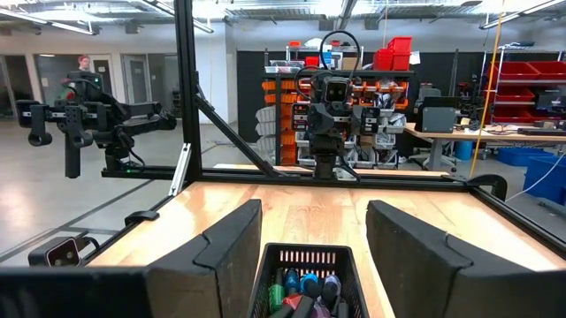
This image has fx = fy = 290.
image from the wrist: is it up or down to get on the bottles near column 300, row 287
down
How far into the scene is the bottles near column 300, row 287, counting from the camera?
35.7 centimetres
